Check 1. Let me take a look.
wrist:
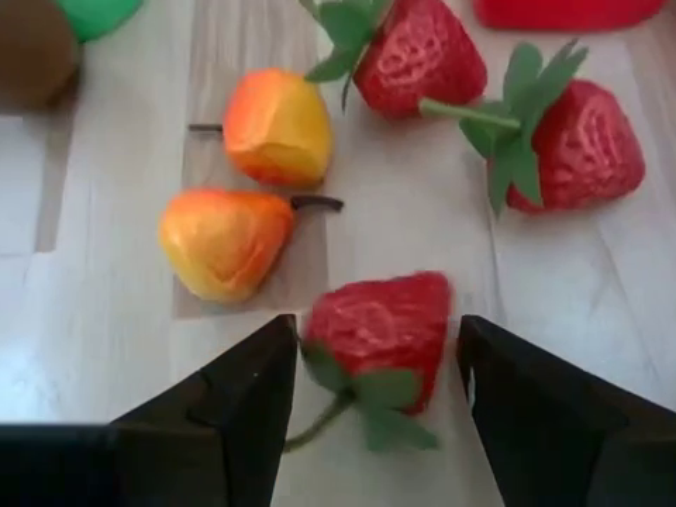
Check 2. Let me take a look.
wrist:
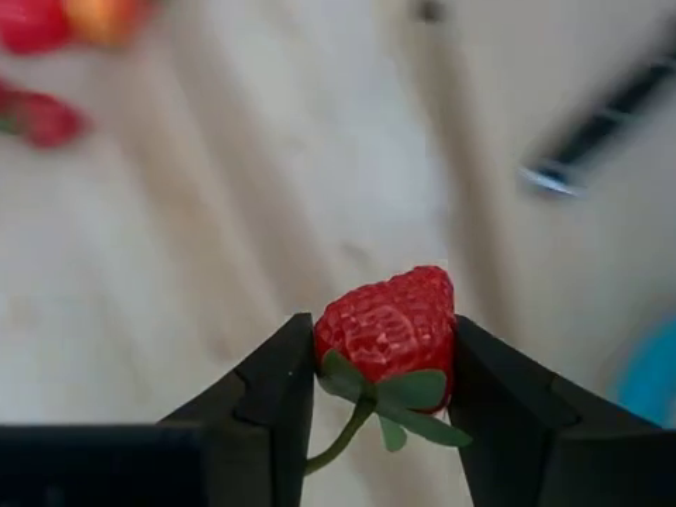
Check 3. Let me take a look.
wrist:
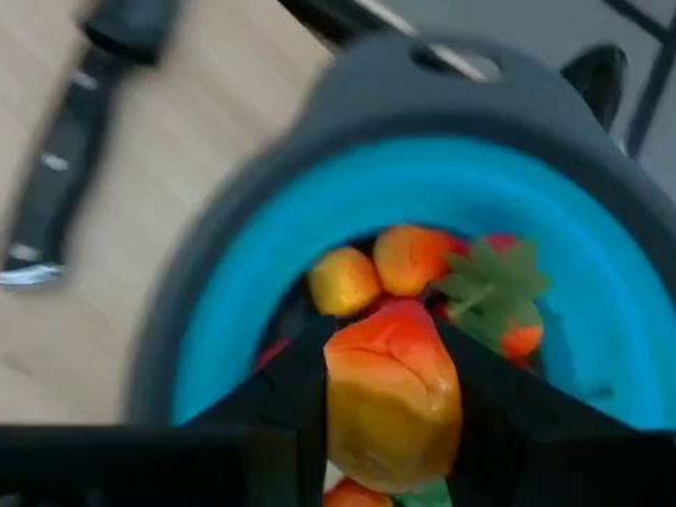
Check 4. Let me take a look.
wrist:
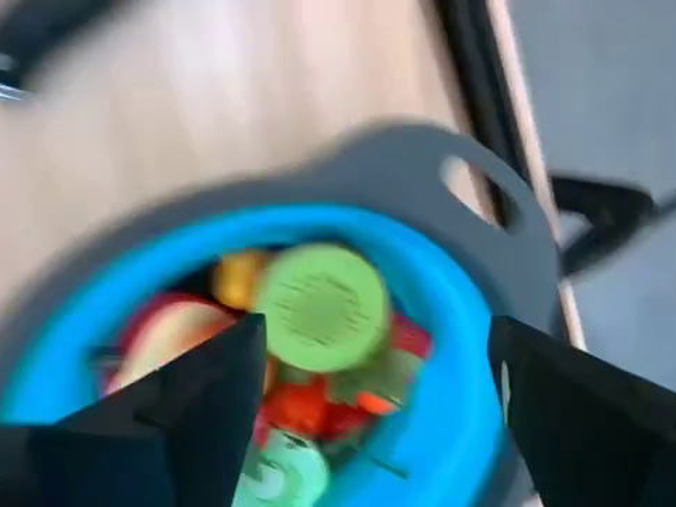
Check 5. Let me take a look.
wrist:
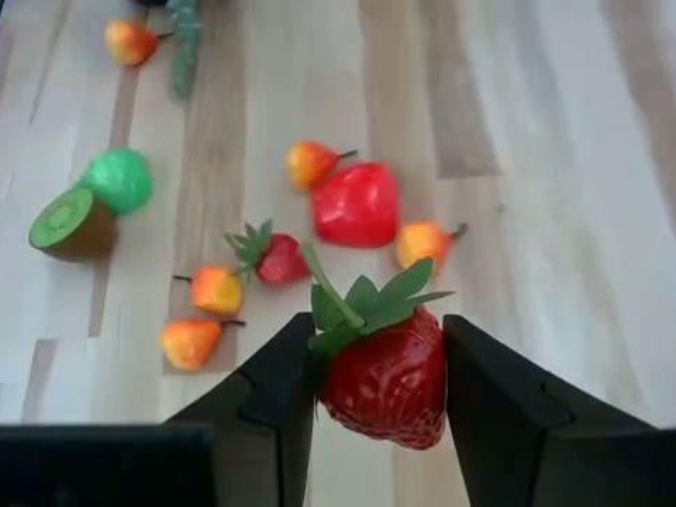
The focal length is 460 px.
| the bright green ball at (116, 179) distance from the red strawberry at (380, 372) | 276 mm |
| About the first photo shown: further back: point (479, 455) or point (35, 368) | Point (35, 368) |
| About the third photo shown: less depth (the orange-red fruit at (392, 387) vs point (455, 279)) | The orange-red fruit at (392, 387) |
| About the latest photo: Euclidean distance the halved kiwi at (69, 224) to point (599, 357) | 316 mm |
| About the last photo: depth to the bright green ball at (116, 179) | 304 mm |
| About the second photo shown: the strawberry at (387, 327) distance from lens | 90 mm |
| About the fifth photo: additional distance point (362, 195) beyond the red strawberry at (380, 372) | 187 mm |
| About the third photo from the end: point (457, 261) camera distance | 173 mm |
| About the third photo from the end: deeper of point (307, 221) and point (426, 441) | Point (307, 221) |
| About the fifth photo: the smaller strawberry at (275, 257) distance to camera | 263 mm |
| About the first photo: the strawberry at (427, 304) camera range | 103 mm |
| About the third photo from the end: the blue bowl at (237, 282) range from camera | 139 mm |
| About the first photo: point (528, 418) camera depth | 74 mm |
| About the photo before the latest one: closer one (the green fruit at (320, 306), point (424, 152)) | Point (424, 152) |
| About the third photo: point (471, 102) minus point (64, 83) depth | -49 mm |
